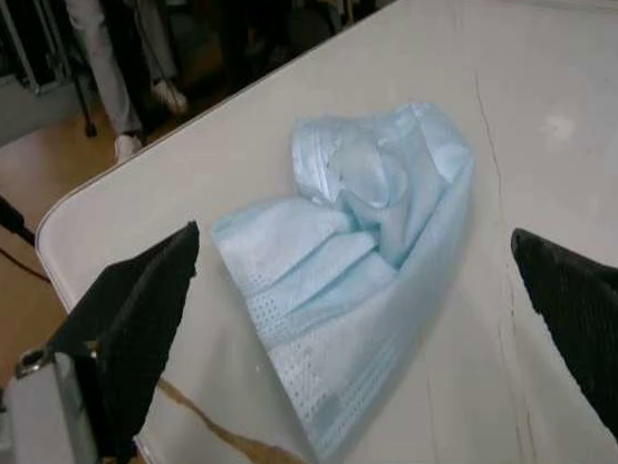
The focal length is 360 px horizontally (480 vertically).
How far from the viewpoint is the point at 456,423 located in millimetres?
102

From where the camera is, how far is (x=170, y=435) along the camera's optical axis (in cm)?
11.4

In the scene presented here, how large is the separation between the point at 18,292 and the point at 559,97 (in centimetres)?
159.2

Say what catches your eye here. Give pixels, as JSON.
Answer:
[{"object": "mask", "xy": [353, 239]}]

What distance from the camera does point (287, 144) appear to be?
0.688 ft

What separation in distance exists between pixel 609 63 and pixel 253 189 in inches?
9.61

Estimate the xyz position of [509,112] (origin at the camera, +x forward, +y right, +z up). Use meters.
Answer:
(0.207, 0.117, 0.053)

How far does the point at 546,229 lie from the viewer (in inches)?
5.88

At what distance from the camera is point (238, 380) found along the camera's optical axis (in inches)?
4.77

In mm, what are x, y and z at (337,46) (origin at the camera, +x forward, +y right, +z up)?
(290, 23, 113)

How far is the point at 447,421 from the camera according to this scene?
0.103 m

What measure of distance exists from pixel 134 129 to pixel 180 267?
72.28 inches

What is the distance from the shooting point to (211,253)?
0.507 ft

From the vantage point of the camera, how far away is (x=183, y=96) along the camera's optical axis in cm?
184.5

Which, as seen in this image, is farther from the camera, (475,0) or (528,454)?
(475,0)

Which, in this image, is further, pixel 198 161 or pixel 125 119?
pixel 125 119

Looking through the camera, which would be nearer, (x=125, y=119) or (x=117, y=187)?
(x=117, y=187)

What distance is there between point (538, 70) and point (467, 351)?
0.192 m
